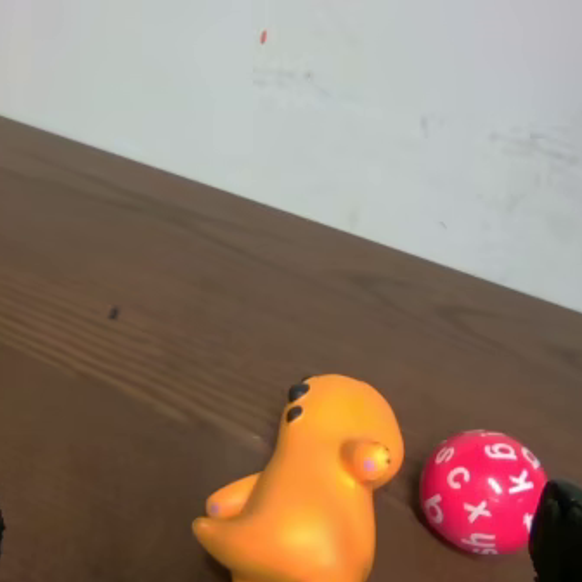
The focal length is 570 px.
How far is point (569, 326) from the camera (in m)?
0.553
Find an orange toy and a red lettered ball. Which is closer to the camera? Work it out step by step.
Orange toy: at (290, 527), depth ≈ 22.2 cm
Red lettered ball: at (485, 478), depth ≈ 28.2 cm
Depths: 22.2 < 28.2
Closer to the camera: orange toy
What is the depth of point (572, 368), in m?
0.490
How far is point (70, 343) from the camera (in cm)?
37.3
